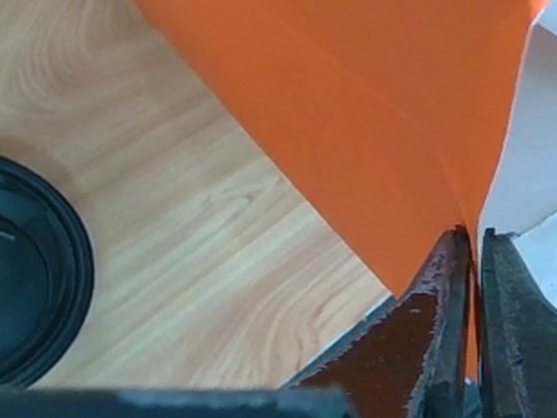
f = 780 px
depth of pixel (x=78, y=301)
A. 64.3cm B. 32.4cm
B
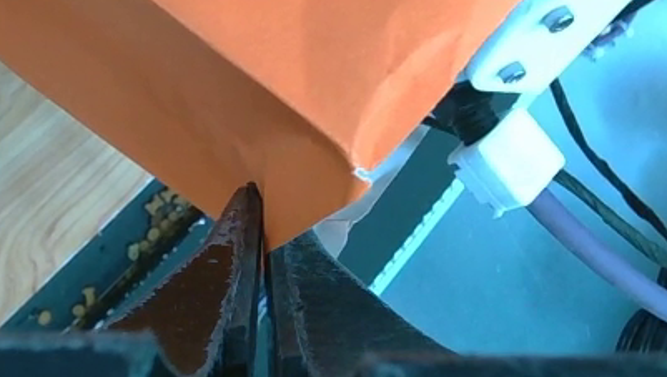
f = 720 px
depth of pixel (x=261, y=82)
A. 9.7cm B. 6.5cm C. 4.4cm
A
